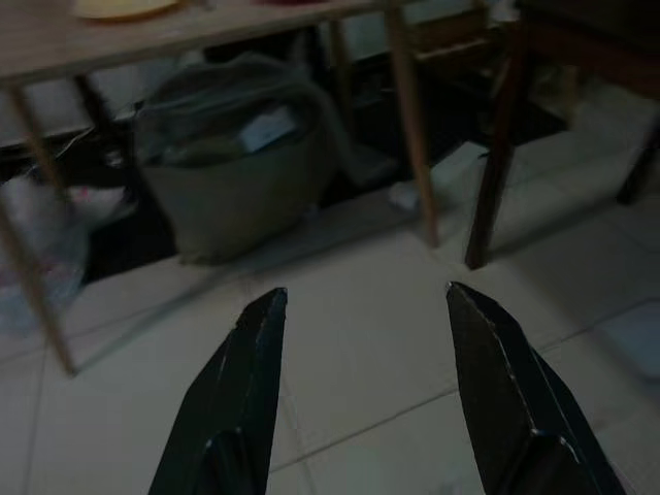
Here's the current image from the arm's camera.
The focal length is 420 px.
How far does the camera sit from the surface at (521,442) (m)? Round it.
0.07 meters
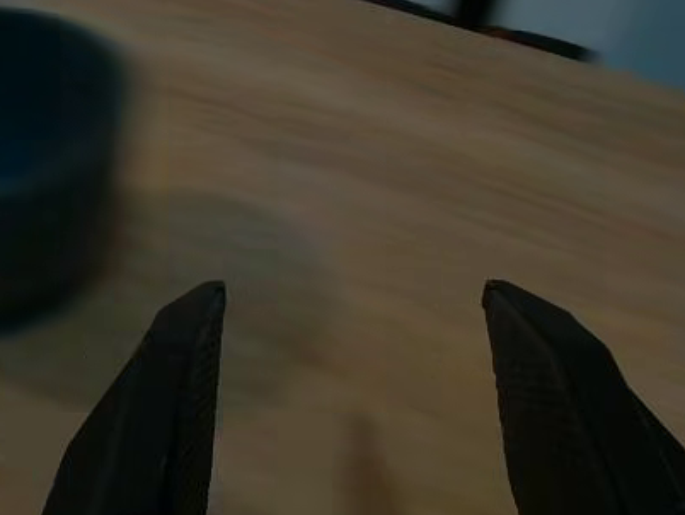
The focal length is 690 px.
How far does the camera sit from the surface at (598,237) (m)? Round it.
0.26 meters
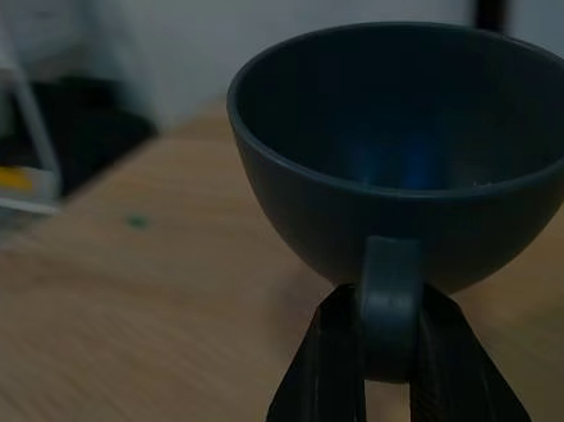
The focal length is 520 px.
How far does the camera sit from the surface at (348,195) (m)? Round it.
0.10 meters
